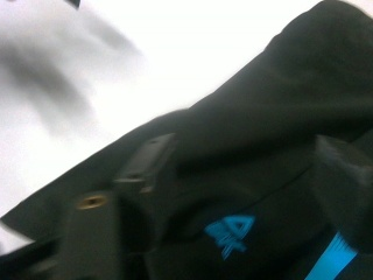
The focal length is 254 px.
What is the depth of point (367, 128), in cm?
20.9
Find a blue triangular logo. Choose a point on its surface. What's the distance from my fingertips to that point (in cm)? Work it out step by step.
Where the fingertips would meet: at (238, 154), depth: about 11.2 cm
Blue triangular logo: at (232, 229), depth: about 16.6 cm
Forward = object depth - fingertip depth = 16.6 - 11.2 = 5.4 cm
Right of the fingertips: about 0.0 cm
Down from the fingertips: about 5.2 cm
Distance = sqrt(forward^2 + right^2 + down^2) = sqrt(5.4^2 + 0.0^2 + 5.2^2) = 7.5 cm
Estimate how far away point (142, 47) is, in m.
0.28
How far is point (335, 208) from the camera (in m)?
0.09
